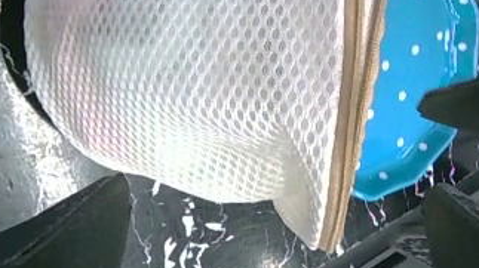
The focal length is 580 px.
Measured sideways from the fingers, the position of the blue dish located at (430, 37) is eleven centimetres to the right.
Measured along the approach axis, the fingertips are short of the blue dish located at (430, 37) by twenty-six centimetres.
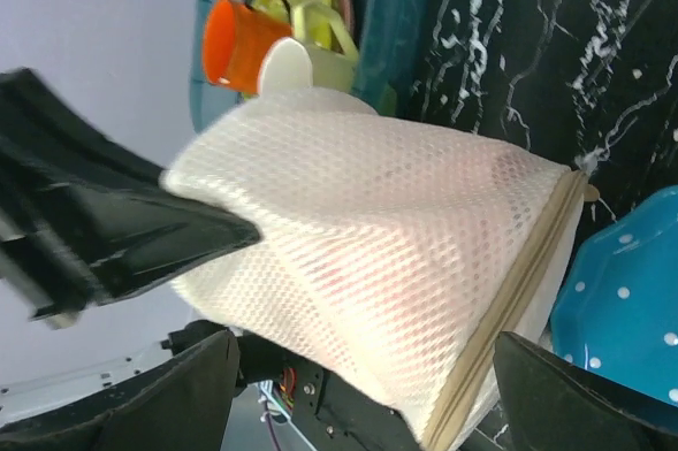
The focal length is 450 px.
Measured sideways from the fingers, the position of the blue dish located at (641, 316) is seventeen centimetres to the right.
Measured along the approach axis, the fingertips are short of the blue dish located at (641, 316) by eight centimetres.
